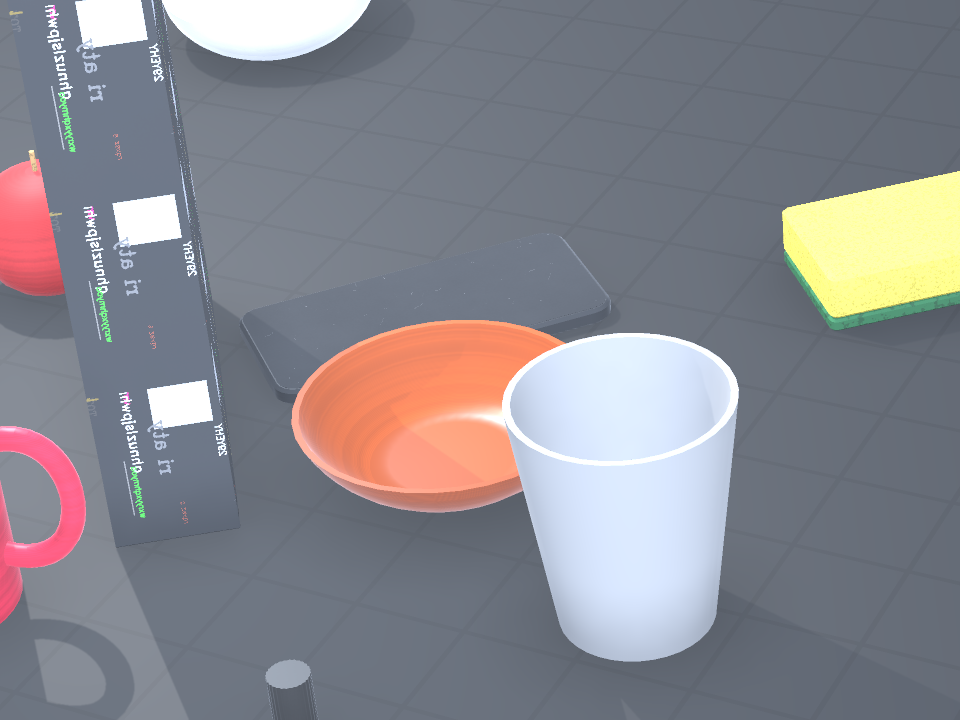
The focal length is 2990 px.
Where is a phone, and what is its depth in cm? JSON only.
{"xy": [422, 294], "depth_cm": 138.2}
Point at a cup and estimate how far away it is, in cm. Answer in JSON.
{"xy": [627, 515], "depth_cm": 110.5}
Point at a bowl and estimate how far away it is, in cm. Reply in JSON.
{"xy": [419, 414], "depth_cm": 130.4}
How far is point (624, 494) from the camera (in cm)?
109.8
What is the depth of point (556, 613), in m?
1.186
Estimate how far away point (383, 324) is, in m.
1.363
